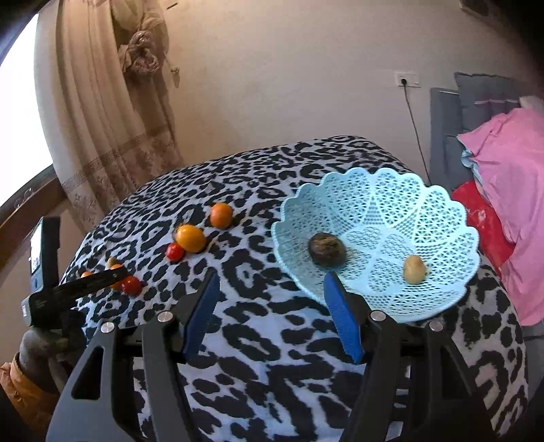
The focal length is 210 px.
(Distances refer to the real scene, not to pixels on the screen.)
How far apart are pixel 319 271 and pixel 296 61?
1.17 m

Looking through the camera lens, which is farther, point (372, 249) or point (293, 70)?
point (293, 70)

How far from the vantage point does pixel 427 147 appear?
3.354 feet

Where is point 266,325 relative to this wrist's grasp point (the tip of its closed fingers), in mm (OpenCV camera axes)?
(-4, 61, 53)

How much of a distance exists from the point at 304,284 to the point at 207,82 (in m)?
1.30

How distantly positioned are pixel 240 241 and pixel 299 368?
0.601 ft

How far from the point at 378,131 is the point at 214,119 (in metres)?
1.01

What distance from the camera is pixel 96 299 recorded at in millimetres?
243

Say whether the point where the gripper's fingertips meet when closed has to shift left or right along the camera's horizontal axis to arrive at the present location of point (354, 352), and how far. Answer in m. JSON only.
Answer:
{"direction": "right", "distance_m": 0.032}

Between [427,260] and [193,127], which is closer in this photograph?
[427,260]

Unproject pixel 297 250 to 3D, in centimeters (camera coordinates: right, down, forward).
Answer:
(2.9, 2.8, 21.3)

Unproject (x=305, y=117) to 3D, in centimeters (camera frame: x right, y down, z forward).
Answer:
(20.7, -61.0, 108.9)

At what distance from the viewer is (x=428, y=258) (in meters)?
0.18

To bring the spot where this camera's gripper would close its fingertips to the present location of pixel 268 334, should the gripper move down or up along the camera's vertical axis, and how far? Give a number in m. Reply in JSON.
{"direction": "down", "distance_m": 0.066}

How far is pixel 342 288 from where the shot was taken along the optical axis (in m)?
0.10

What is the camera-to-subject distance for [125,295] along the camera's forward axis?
0.24 m

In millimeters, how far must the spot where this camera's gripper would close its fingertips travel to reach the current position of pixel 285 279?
96

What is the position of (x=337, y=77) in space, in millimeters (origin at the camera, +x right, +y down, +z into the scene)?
(380, -817, 916)

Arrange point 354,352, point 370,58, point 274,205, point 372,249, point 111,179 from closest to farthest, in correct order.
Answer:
point 354,352 < point 372,249 < point 274,205 < point 111,179 < point 370,58

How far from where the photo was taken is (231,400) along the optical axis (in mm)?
123

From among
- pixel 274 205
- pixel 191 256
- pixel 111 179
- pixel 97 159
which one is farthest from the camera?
pixel 111 179

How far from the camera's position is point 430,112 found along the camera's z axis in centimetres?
88.8

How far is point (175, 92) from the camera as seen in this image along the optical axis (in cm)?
105.9

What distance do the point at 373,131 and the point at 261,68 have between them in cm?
74.8

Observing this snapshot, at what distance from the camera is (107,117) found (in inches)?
27.34

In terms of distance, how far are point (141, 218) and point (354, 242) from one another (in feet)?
1.41

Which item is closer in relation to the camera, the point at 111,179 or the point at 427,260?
the point at 427,260
